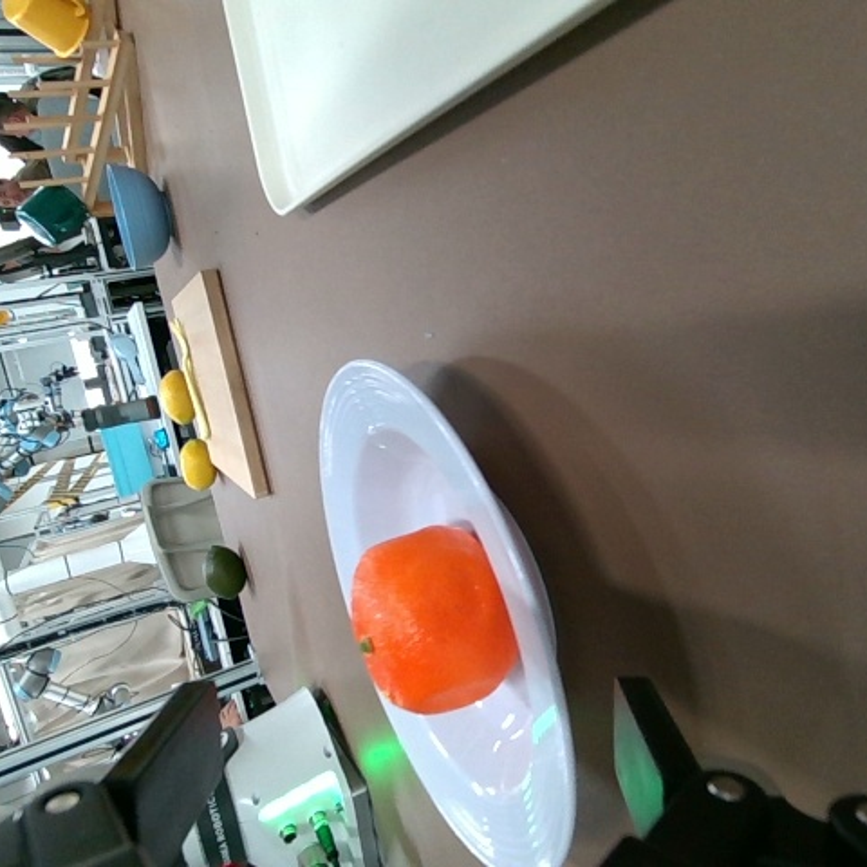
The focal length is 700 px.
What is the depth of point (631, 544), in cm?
21.3
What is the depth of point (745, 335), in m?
0.16
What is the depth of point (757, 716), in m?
0.18
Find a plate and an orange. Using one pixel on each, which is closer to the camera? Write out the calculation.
Plate: at (490, 759), depth ≈ 30.0 cm
Orange: at (430, 615), depth ≈ 25.7 cm
Comparison: 25.7 < 30.0
Answer: orange
